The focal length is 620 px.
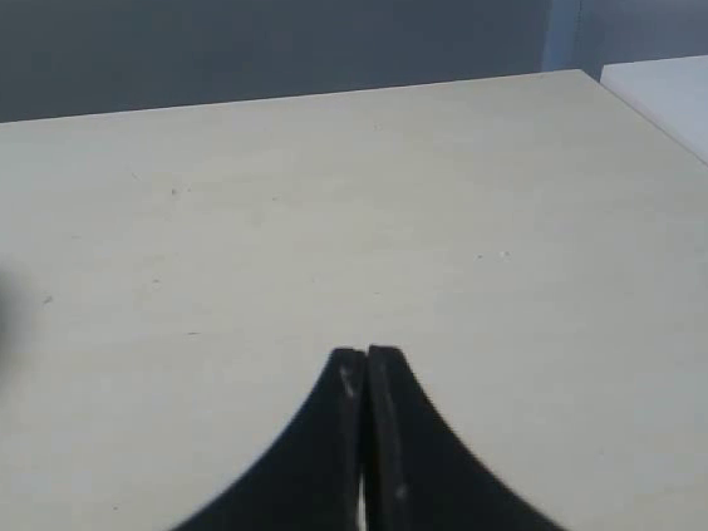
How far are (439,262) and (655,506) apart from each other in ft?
0.633

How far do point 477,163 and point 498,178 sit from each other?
30 millimetres

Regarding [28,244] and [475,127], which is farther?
[475,127]

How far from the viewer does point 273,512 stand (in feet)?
0.222

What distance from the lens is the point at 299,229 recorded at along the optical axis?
1.514ft

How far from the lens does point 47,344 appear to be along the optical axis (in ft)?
1.243

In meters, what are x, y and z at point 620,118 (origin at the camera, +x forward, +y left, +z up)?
(0.584, -0.256, 0.141)

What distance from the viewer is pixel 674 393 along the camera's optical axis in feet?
1.078

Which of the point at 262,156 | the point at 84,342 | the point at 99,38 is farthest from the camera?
the point at 99,38

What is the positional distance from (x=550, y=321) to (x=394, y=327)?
0.094 metres

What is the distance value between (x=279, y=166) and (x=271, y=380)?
0.242 meters

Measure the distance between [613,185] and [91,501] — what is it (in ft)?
1.369

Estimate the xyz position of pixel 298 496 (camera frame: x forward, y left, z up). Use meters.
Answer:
(0.071, 0.006, -0.026)

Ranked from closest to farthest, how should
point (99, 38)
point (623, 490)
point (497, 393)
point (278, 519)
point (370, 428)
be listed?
point (278, 519) → point (370, 428) → point (623, 490) → point (497, 393) → point (99, 38)

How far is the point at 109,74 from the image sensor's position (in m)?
0.738

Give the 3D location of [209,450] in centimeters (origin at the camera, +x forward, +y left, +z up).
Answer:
(31.6, 7.1, -9.1)

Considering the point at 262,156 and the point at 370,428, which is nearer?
the point at 370,428

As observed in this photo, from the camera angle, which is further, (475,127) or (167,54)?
(167,54)

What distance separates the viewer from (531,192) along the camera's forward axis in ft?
1.594

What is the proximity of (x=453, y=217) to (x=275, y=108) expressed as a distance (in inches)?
10.20

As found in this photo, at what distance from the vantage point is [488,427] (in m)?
0.317

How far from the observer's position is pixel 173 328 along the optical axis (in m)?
0.385

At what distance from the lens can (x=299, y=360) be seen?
0.359 m
